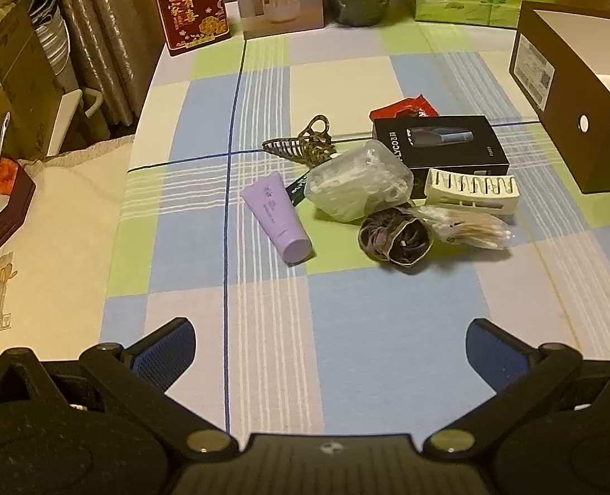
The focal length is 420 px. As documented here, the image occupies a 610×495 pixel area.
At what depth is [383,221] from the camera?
1.164ft

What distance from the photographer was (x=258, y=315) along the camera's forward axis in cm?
34.3

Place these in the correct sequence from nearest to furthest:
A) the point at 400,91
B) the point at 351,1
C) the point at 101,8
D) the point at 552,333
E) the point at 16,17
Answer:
the point at 552,333, the point at 400,91, the point at 351,1, the point at 16,17, the point at 101,8

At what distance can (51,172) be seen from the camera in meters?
0.89

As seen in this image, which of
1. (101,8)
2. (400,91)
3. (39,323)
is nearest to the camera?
(400,91)

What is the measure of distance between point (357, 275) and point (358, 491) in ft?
1.00

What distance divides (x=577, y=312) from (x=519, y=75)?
1.136ft

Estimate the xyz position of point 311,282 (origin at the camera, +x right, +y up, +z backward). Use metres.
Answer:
(0.006, -0.030, -0.356)

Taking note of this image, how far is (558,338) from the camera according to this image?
295 mm

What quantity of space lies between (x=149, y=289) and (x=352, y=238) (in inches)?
7.63

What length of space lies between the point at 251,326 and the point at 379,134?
220mm

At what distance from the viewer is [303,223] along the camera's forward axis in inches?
15.54

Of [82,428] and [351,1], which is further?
[351,1]

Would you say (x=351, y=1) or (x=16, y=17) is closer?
(x=351, y=1)

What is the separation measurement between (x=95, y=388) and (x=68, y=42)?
160.4cm

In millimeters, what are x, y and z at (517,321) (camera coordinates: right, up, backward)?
(175, -64, -311)

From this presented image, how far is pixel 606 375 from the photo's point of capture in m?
0.07

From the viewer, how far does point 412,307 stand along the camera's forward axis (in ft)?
1.09

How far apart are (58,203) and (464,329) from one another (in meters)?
0.87

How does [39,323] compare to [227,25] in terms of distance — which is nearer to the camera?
[227,25]

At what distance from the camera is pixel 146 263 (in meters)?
0.39

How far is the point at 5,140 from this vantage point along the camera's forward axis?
88.0 centimetres

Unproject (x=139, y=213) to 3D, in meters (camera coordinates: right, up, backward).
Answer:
(-0.178, 0.035, -0.423)
